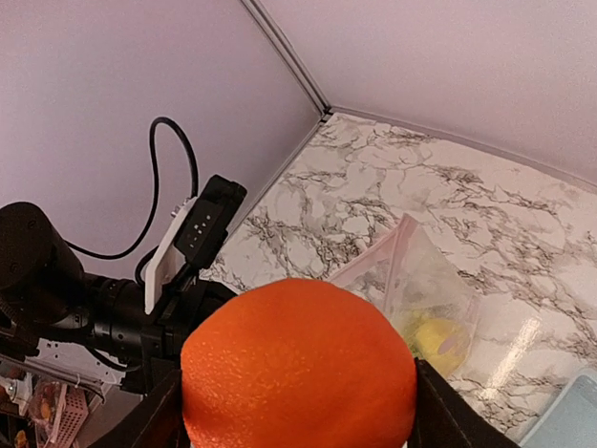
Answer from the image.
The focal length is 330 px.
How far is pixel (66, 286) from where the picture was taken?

160 millimetres

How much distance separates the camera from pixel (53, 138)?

503 millimetres

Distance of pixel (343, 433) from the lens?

69 millimetres

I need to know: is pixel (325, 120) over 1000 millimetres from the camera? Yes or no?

no

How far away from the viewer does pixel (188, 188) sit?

728 millimetres

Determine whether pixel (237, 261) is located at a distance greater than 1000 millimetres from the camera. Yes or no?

no

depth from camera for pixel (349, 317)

85 millimetres

